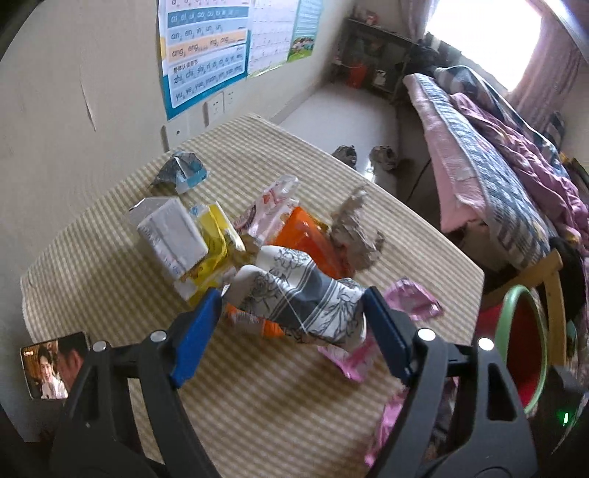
the camera and the striped table at column 258, row 405 less than 40 cm apart? (Y/N)
Answer:
Y
Measure how much further back the yellow wrapper at column 217, row 235 is relative to the white carton at column 169, row 235. Round it.
Answer:
5 cm
Check whether the blue-grey crumpled wrapper at column 180, row 171 lies at a greater depth than the point at column 398, row 197. (Y/N)
Answer:
N
the depth at the grey-and-white patterned wrapper at column 287, row 279? Round it.
Answer:
12 cm
Is the gap between the camera and the point at column 120, row 325 smaller than 40 cm? (Y/N)
Answer:
Y
is the orange wrapper at column 309, row 239 nearer to camera compared to the point at column 388, row 338
(Y/N)
Answer:
N
Depth reading at the point at column 387, row 113? Round it.
Answer:
166 cm
